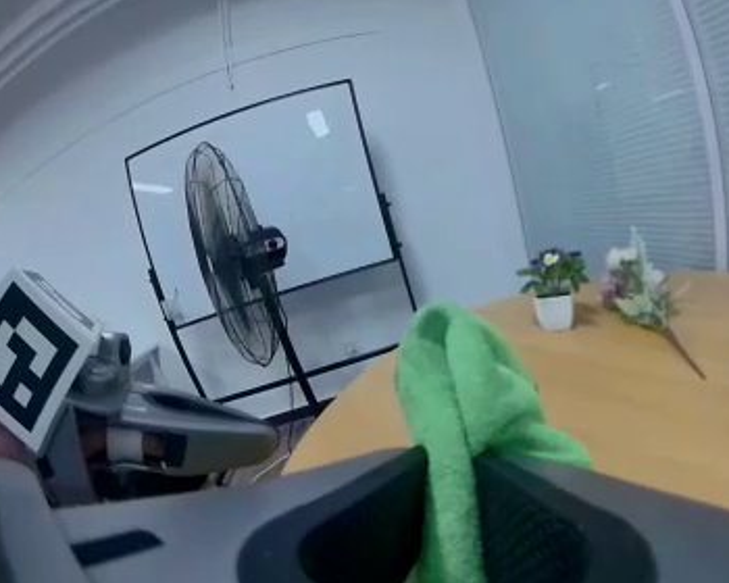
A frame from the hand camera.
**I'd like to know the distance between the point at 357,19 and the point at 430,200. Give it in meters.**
1.195 meters

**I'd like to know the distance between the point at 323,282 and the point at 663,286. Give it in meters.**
1.374 meters

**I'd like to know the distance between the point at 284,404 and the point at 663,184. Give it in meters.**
2.178 meters

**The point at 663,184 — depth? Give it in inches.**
22.5 inches

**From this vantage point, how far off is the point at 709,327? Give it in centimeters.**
28.8 centimeters

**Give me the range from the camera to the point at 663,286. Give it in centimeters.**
36.8 centimeters

